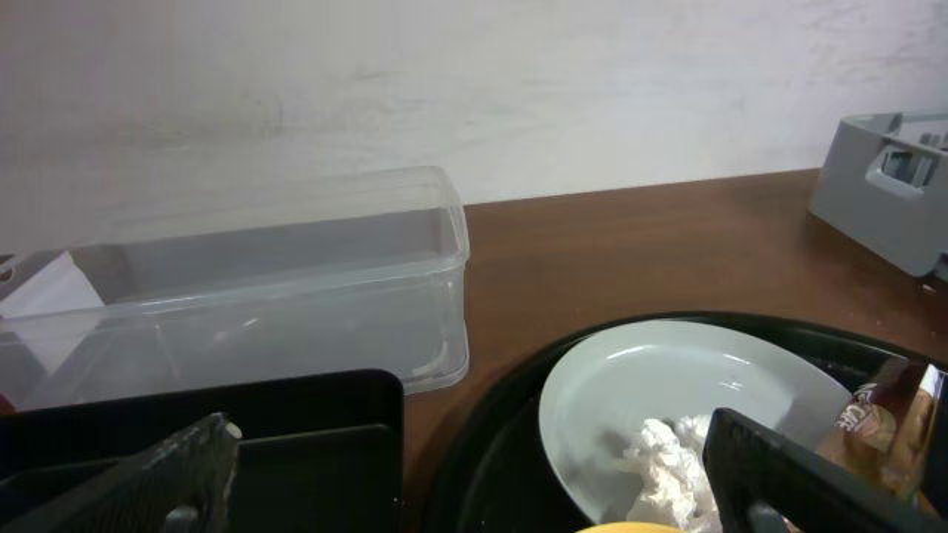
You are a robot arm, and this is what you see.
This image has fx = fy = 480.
Q1. how far do my fingers have to go to hit the black tray at (495, 493), each way
Give it in inches. No need to be exact.
A1. 0 inches right / 6 inches down / 4 inches forward

Q2. Must the end effector translate rightward to align with the smooth round plate at (667, 370)? Return a boolean.
A2. true

Q3. how far in front of the tool tip is the smooth round plate at (667, 370), along the approach
Give it in inches. No need to be exact.
A3. approx. 8 inches

